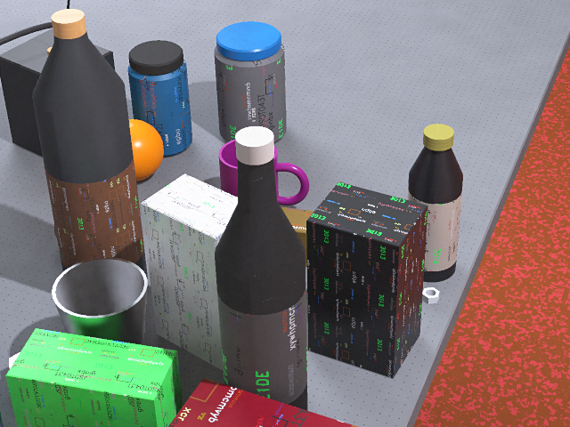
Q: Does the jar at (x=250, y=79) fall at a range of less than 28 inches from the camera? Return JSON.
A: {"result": false}
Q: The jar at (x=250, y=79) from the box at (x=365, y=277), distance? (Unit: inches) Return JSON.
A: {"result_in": 16.1}
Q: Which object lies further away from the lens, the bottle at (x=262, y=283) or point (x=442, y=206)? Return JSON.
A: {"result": "point (x=442, y=206)"}
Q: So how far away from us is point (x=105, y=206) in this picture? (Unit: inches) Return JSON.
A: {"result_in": 44.3}
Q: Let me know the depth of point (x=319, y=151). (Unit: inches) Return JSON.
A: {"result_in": 56.1}
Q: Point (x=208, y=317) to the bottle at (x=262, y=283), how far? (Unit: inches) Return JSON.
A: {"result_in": 6.5}
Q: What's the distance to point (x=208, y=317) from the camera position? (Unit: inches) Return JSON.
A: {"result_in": 42.6}
